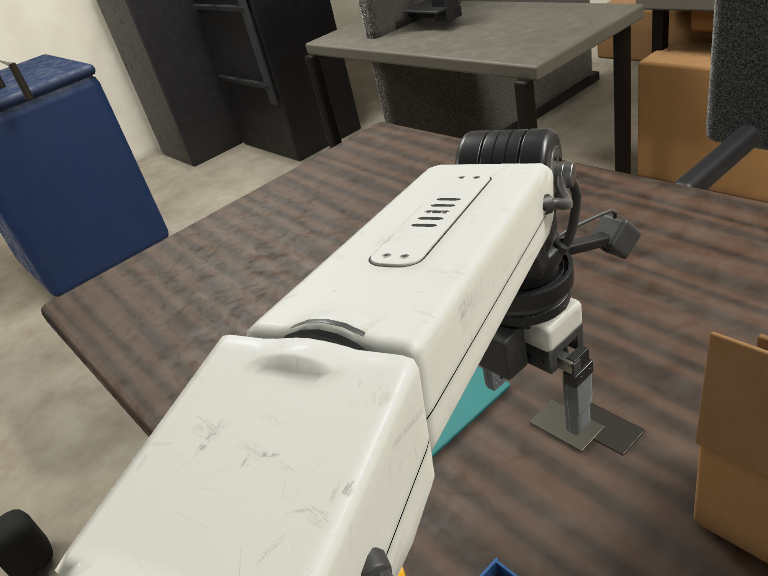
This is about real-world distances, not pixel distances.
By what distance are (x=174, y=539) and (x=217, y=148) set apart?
4.17 metres

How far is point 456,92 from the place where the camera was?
3.10 metres

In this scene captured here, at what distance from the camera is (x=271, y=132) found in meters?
3.83

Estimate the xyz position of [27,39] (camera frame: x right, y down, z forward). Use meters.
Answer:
(-2.021, -1.409, 3.749)

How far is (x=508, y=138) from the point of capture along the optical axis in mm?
388

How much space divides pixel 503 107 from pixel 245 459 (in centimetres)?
337.7

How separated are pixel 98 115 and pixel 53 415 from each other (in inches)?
51.84

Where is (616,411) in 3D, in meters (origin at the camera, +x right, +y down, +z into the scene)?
(0.297, 0.158, 0.844)

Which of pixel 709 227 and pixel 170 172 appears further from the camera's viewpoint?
pixel 170 172

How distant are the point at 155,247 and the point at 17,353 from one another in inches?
64.53

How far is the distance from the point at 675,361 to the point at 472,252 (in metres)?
0.73

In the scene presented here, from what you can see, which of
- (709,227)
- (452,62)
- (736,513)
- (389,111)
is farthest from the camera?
(389,111)

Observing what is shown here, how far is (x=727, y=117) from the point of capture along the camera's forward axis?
183.3cm

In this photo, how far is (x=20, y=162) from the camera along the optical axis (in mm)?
2738

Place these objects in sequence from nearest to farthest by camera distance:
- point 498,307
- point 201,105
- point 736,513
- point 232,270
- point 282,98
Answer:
1. point 498,307
2. point 736,513
3. point 232,270
4. point 282,98
5. point 201,105

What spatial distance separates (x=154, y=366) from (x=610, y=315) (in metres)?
0.75

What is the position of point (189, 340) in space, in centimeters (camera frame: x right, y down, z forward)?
(-34.6, 9.3, 117.5)

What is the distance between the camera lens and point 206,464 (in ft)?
0.60

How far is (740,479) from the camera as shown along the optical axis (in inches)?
24.14

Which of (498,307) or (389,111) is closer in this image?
(498,307)

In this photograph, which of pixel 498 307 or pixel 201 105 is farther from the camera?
pixel 201 105

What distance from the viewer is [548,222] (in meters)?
0.36

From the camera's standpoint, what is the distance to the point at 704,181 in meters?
1.46
